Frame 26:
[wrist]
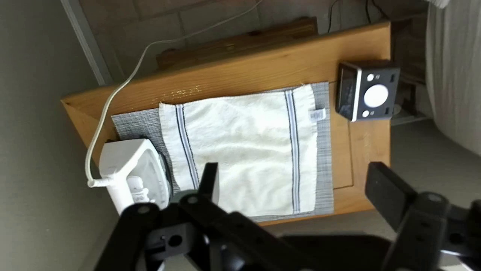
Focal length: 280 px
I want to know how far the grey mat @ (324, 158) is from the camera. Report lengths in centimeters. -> 60.9cm
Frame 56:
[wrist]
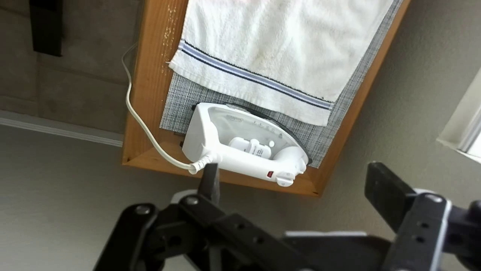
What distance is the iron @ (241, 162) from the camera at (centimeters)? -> 39.9cm
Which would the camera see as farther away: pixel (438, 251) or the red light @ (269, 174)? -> The red light @ (269, 174)
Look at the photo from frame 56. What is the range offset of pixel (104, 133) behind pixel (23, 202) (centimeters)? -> 43.8cm
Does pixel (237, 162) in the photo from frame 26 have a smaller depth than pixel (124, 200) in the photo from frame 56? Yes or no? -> Yes
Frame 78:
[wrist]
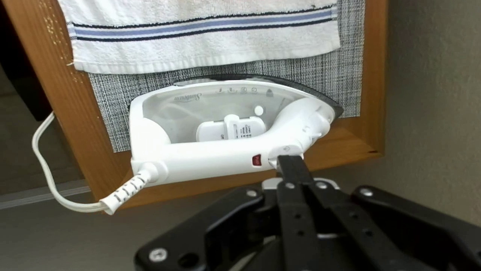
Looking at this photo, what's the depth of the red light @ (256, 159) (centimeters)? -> 23.7cm
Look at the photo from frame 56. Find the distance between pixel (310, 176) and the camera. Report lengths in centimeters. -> 57.8cm
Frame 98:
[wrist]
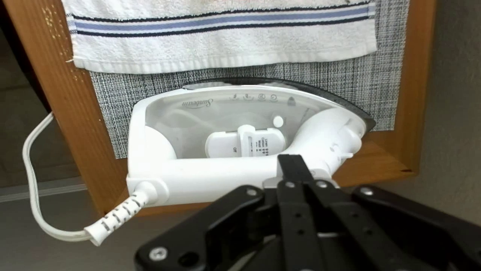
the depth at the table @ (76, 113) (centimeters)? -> 30.8cm
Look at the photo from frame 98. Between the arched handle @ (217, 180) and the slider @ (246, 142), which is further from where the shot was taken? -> The slider
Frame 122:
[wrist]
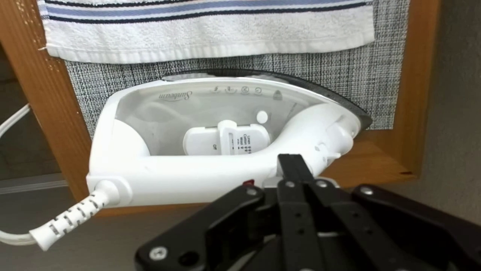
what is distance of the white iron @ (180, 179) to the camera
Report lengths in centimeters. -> 17.9cm
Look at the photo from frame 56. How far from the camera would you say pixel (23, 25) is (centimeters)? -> 95.5cm
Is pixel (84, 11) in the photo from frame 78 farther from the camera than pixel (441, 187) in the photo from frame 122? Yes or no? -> No
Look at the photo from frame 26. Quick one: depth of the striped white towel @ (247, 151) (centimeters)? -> 58.9cm
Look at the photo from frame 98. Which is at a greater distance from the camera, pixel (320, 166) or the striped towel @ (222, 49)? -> The striped towel @ (222, 49)
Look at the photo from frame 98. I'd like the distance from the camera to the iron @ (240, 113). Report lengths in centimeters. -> 26.2cm
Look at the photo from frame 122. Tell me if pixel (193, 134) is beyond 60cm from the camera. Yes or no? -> No
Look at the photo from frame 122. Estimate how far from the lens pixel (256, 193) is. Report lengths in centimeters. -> 11.8cm
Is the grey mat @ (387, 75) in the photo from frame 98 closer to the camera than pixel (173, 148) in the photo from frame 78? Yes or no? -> No
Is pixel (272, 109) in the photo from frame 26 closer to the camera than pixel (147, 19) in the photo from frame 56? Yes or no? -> No
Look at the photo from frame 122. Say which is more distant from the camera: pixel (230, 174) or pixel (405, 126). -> Pixel (405, 126)
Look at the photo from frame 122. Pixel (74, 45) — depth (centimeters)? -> 26.1cm
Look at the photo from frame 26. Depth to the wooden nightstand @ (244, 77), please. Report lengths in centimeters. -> 53.3cm
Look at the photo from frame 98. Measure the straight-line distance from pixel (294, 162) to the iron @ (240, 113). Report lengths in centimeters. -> 12.0cm
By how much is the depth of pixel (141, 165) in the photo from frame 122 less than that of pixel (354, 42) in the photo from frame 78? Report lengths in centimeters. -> 14.4cm
